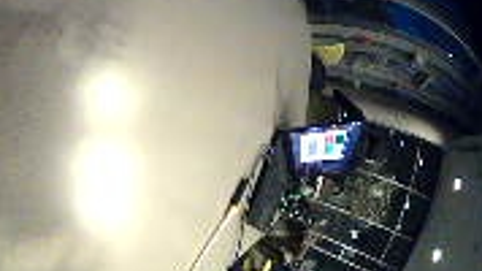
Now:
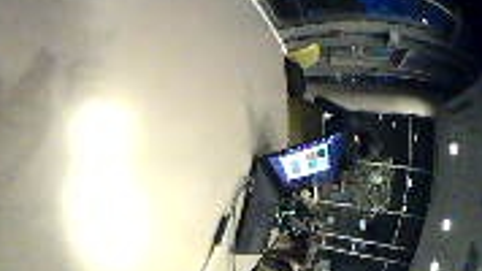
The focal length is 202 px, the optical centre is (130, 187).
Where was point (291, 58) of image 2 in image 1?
[315, 51]
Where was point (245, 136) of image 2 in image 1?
[267, 110]
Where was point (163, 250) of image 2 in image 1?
[185, 200]
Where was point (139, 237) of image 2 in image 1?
[166, 177]
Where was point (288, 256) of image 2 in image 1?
[282, 244]
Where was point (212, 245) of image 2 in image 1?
[229, 206]
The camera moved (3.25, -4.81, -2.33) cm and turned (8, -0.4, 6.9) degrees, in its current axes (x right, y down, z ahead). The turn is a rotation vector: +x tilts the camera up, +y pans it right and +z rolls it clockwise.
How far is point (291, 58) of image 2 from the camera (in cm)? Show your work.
Match in image 1: (315, 51)
Lens distortion: too large to triangulate
Depth by eye ≈ 137.6 cm
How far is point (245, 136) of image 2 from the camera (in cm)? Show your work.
Match in image 1: (267, 110)
Lens distortion: too large to triangulate
Depth by eye ≈ 43.4 cm
